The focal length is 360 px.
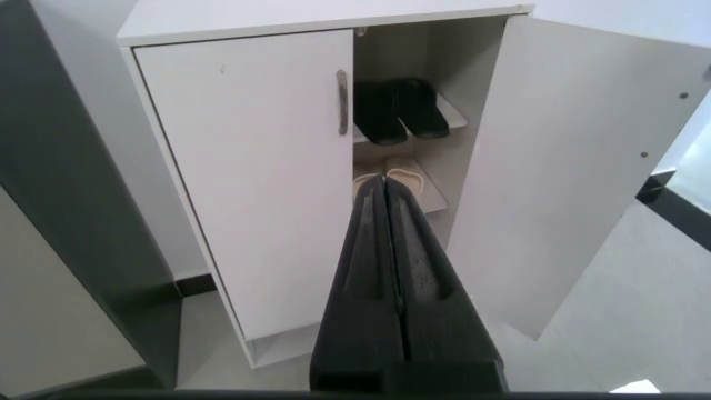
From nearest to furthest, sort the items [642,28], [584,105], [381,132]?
1. [584,105]
2. [381,132]
3. [642,28]

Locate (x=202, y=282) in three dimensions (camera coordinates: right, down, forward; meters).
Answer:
(-0.406, 0.215, 1.012)

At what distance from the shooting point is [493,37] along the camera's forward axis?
1.716 feet

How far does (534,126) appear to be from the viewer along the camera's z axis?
53.4 cm

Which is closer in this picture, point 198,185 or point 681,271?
point 198,185

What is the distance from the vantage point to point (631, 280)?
1068mm

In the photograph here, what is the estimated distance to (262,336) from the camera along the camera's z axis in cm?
79.9

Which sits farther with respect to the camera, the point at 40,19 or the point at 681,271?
the point at 681,271

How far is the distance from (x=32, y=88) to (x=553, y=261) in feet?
2.748

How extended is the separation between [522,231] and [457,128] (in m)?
0.213

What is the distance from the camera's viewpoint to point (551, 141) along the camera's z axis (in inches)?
20.81

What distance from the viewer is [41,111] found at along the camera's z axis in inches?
20.64

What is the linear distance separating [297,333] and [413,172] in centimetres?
48.9

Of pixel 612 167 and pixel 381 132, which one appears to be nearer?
pixel 612 167

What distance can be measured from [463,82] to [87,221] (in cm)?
65.9

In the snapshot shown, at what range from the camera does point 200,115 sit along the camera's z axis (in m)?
0.444

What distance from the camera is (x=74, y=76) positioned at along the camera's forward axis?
2.051 ft

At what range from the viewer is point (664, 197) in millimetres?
1341

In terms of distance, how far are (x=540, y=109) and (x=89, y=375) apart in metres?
0.925

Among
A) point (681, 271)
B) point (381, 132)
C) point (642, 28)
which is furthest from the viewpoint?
point (681, 271)

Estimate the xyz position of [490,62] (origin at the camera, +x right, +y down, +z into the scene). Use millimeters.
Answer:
(204, -207, 540)

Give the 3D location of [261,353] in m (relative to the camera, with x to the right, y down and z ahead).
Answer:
(-0.215, 0.360, 0.888)

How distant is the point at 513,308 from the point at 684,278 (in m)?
0.730
